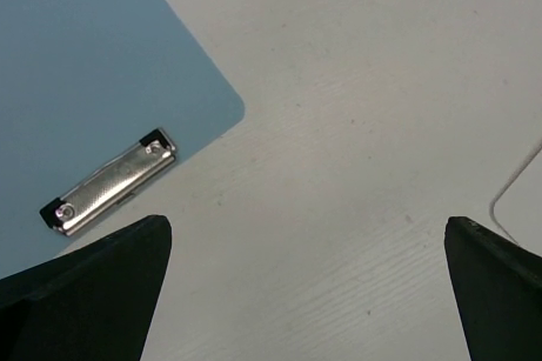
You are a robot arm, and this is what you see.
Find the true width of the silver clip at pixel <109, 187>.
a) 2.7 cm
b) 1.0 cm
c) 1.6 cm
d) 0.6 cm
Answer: a) 2.7 cm
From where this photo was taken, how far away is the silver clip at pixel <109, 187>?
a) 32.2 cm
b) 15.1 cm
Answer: a) 32.2 cm
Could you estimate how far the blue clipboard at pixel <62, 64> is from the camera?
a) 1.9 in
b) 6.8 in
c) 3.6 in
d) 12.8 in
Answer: d) 12.8 in
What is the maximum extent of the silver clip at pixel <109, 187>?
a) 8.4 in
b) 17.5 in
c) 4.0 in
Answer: c) 4.0 in
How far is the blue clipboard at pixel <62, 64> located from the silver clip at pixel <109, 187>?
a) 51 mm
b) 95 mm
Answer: b) 95 mm
